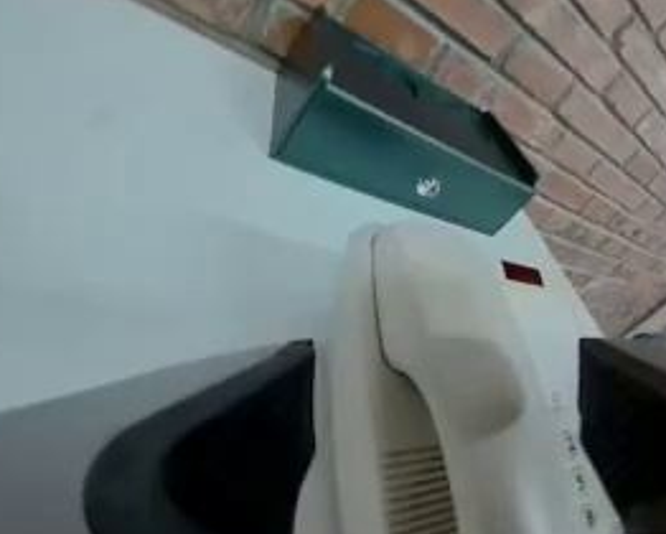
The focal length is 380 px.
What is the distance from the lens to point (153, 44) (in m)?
0.279

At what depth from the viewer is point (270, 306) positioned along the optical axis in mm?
219

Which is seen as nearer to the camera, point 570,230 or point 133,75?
point 133,75

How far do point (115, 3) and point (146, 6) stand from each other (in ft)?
0.095

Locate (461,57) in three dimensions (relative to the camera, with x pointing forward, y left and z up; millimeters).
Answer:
(353, -131, 224)

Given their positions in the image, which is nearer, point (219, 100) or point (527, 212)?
point (219, 100)

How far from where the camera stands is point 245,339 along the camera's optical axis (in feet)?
0.664

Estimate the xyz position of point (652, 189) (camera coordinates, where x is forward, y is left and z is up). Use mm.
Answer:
(599, -642, 126)

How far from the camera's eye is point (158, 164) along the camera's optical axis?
0.752ft

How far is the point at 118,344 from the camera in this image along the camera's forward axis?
17.0 cm

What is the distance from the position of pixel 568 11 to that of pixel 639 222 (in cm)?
60.3

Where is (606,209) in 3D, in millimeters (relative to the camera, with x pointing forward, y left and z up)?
(620, -524, 88)

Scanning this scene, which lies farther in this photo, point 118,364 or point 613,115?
point 613,115

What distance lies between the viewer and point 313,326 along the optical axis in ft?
0.740

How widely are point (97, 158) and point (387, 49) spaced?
280 mm

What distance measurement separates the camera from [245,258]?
0.228 m

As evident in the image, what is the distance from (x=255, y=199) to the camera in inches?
9.98

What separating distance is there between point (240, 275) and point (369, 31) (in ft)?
0.875

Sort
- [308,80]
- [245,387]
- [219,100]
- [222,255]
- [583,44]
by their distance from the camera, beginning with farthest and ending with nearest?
[583,44]
[219,100]
[308,80]
[222,255]
[245,387]

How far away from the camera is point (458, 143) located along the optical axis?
11.87 inches

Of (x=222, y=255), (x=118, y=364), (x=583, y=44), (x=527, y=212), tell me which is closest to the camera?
(x=118, y=364)

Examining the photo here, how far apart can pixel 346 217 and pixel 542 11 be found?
1.037ft

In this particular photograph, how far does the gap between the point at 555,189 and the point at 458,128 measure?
0.326 meters
